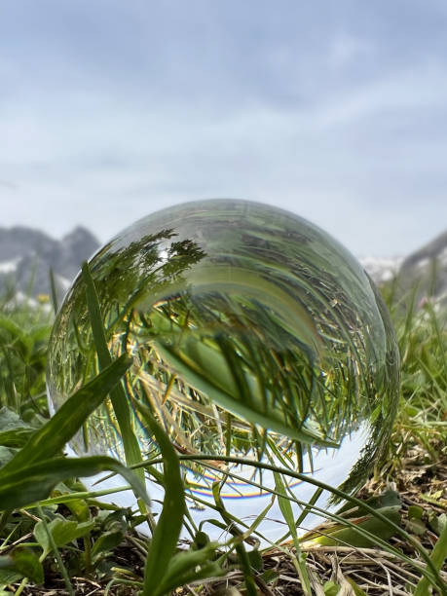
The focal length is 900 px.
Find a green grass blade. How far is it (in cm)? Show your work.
Position in the image: (105, 361)
Edges: (82, 266), (142, 478)
Apparent span = √((142 - 82)² + (478 - 266)²) = 220 px
Actual span ≈ 4.5 cm
Distance from the camera = focal length × actual span / apparent span = 900 × 4.5 / 220 = 18.4 cm
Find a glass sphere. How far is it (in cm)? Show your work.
Position in the image: (237, 352)
Edges: (91, 270), (386, 436)
Apparent span = √((386 - 91)² + (436 - 270)²) = 338 px
Actual span ≈ 7.8 cm
Distance from the camera = focal length × actual span / apparent span = 900 × 7.8 / 338 = 20.8 cm
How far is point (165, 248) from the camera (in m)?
0.217
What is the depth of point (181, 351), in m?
0.197
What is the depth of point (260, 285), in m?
0.206
